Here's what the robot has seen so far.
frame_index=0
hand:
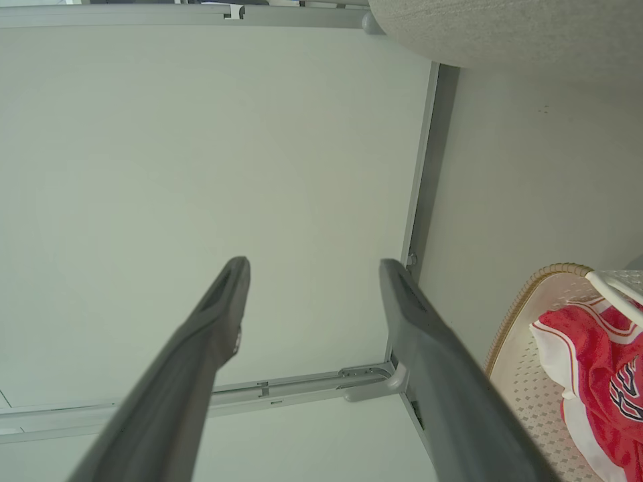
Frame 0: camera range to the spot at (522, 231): 598 millimeters
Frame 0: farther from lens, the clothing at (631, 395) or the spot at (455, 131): the spot at (455, 131)
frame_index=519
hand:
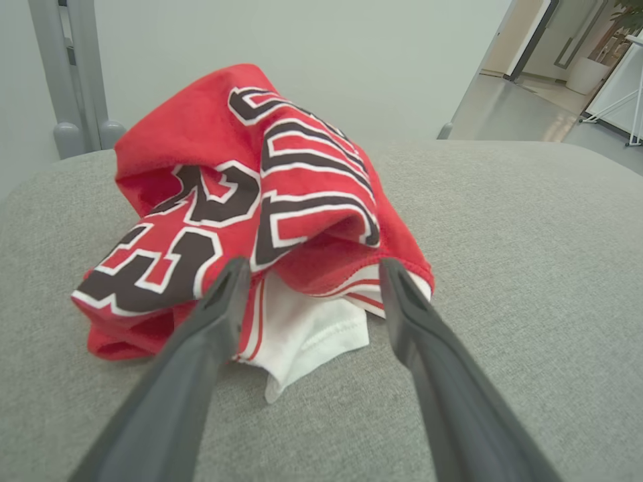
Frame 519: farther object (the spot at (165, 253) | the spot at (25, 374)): the spot at (25, 374)
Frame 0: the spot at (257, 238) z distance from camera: 805 millimeters
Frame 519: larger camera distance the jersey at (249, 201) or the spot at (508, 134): the spot at (508, 134)
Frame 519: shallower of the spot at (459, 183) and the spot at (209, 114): the spot at (209, 114)
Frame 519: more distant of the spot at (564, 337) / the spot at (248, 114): the spot at (564, 337)
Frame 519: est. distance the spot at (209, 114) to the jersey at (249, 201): 53 millimeters
